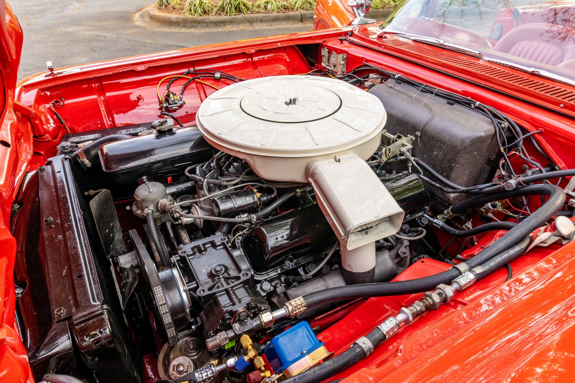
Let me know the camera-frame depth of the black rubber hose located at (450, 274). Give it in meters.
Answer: About 0.688m.
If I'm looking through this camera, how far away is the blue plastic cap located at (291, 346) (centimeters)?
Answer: Approximately 64.7cm.
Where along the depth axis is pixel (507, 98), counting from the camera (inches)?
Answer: 37.7in from the camera.
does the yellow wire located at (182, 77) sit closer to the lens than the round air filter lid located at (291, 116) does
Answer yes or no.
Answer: no
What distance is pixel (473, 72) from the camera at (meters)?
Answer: Its depth is about 1.034m.
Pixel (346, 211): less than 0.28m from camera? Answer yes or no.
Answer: no
